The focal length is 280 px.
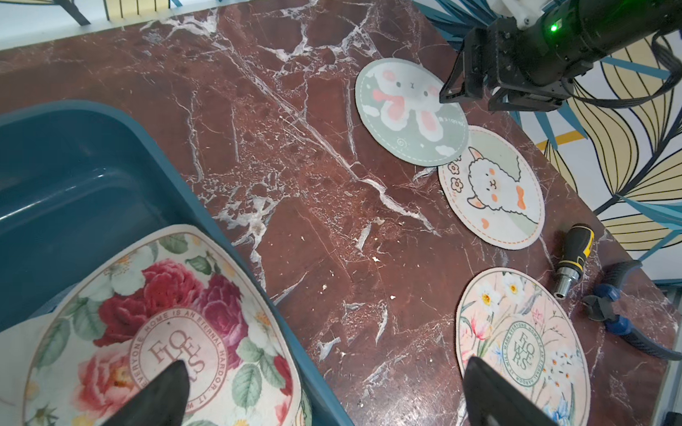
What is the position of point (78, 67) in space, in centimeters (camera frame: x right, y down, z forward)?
(-27.0, -14.1, 26.9)

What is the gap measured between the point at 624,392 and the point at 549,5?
430 mm

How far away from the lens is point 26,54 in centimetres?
25.6

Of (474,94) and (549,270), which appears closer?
(474,94)

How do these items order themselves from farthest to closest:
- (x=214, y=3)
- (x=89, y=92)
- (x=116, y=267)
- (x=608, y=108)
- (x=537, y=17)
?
(x=608, y=108) > (x=214, y=3) > (x=537, y=17) > (x=89, y=92) > (x=116, y=267)

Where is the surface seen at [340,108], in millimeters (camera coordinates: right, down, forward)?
(-2, -129, 366)

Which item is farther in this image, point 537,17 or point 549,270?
point 549,270

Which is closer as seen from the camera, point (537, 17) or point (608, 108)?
point (537, 17)

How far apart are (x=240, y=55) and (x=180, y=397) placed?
35.9 centimetres

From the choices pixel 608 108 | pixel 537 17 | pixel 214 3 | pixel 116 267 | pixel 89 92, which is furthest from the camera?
pixel 608 108

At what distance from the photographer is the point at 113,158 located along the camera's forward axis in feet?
0.74

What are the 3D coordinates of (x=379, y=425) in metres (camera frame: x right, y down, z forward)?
(0.033, 0.177, 0.251)

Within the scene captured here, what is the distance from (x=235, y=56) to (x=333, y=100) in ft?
0.44

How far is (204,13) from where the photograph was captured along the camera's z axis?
34.6cm

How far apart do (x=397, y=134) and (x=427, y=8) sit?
1.138 ft

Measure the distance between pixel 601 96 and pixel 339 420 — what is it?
0.55 m

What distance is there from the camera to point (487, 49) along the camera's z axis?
301mm

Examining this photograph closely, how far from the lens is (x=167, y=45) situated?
313mm

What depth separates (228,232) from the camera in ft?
0.86

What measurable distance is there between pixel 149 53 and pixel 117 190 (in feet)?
0.54

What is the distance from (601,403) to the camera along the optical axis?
0.34 metres

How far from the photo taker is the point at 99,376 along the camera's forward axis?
0.17m

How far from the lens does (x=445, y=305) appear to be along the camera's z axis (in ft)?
1.04
